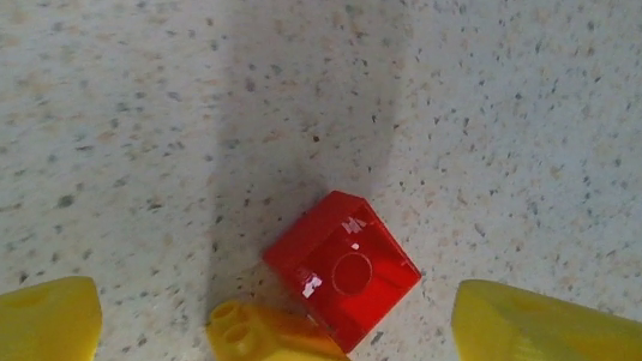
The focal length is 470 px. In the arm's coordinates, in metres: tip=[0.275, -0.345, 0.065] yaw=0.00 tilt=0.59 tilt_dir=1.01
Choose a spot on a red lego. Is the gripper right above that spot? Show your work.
Red lego: at (339, 258)
Spot straight below the gripper: (219, 246)
Offset right in the image ~ 0.028 m
Offset up in the image ~ 0.000 m
Image right, in the arm's axes = (cos(yaw), sin(yaw)) = (cos(0.00), sin(0.00)) = (1.000, 0.000)
Image up, in the arm's axes = (-sin(yaw), cos(yaw)) = (0.000, 1.000)
Move = offset right * image right + offset up * image up = 0.028 * (1.000, 0.000) + 0.000 * (0.000, 1.000) = (0.028, 0.000) m
New position = tip + move = (0.275, -0.345) + (0.028, 0.000) = (0.303, -0.345) m
Distance to move = sqrt(0.028**2 + 0.000**2) = 0.028 m
Lined up (within 0.02 m)? 0.028 >= 0.02, so no
